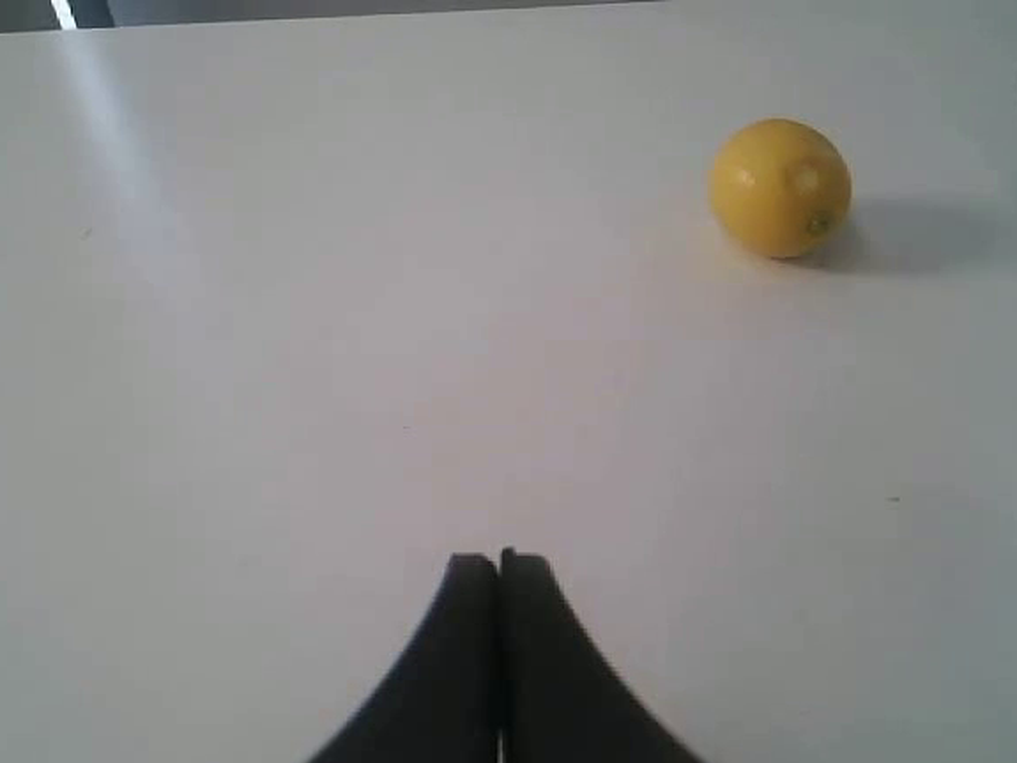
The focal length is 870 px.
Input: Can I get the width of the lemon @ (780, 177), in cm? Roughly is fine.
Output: Approximately 6 cm.
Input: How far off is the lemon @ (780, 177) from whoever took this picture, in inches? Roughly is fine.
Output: 15 in or so.
